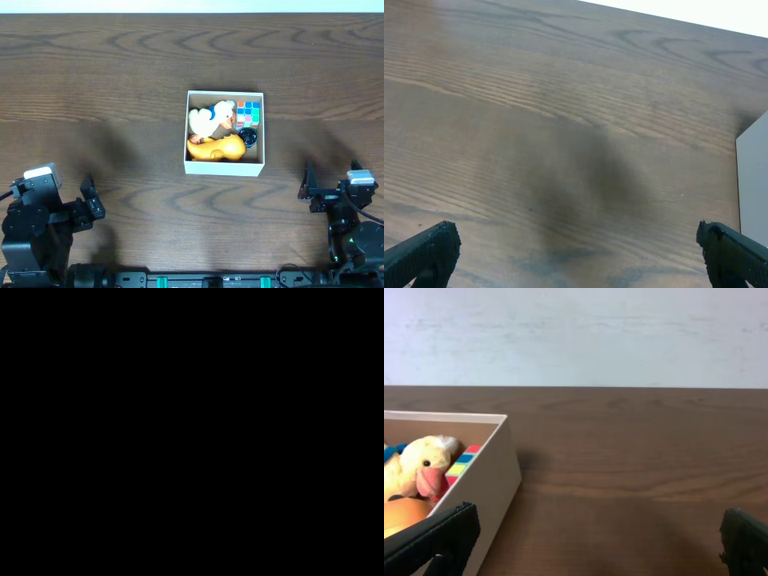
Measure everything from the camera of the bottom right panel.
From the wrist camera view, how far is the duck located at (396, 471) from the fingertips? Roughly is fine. Roughly 28 cm.
